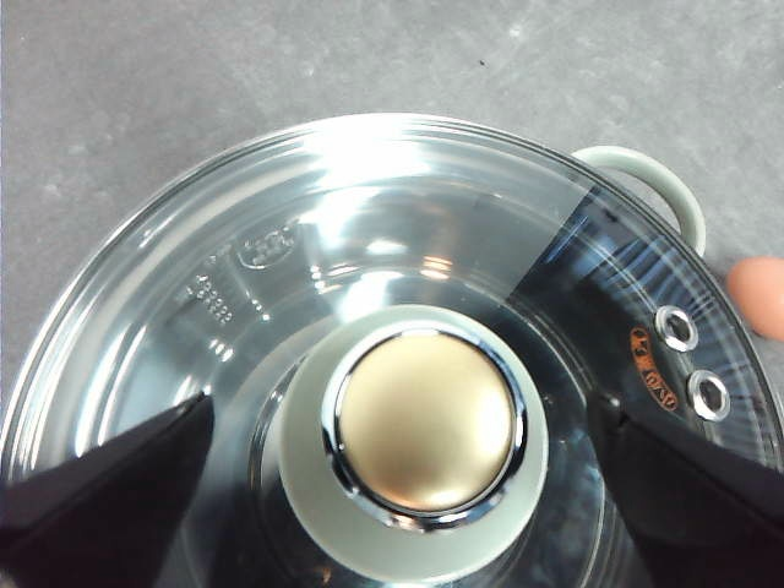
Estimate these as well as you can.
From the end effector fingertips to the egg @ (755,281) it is 279 mm.
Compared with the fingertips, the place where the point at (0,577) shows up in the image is lower.
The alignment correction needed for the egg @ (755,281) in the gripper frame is 203 mm to the right and 33 mm down.
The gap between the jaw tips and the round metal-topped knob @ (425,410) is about 12 mm.
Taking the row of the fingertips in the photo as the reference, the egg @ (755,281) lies above it.
